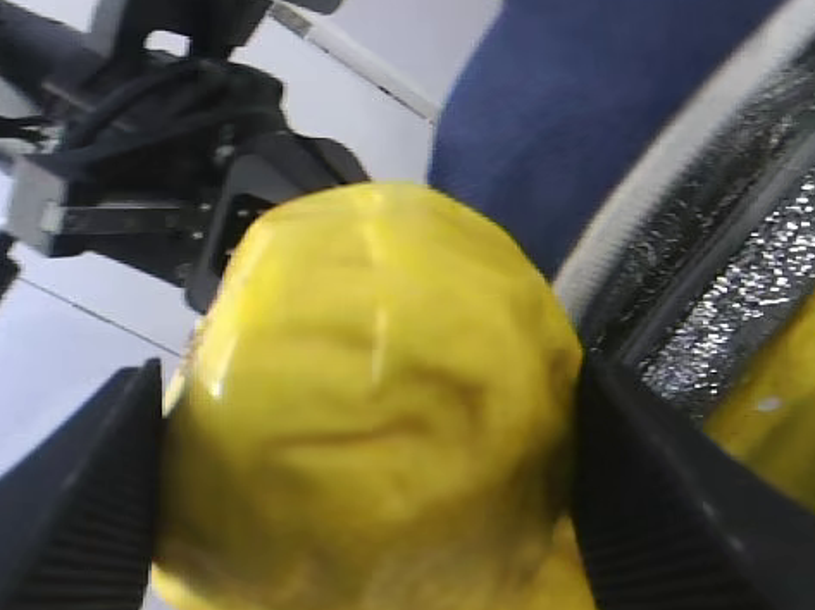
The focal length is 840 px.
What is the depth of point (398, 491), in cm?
10.0
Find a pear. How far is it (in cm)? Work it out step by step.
Position in the image: (373, 543)
Edge pixels: (175, 406), (570, 445)
Size in the image = √((570 - 175)² + (445 - 406)²) = 397 px
True size ≈ 5.2 cm
Depth = focal length · true size / size in the image = 840 · 5.2 / 397 = 11.0 cm
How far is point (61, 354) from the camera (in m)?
1.03
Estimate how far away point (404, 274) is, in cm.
10.6
